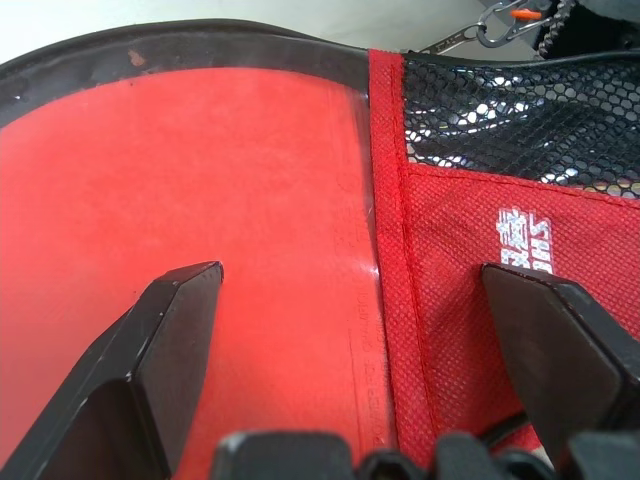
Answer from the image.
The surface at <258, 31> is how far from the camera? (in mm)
approximately 146 mm
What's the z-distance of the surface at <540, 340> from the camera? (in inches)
approximately 3.1 in
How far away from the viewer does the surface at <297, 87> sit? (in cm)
approximately 14.1 cm
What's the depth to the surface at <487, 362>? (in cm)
approximately 9.7 cm
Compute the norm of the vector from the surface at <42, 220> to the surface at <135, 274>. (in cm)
approximately 3.6 cm
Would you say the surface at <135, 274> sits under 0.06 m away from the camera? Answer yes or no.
no
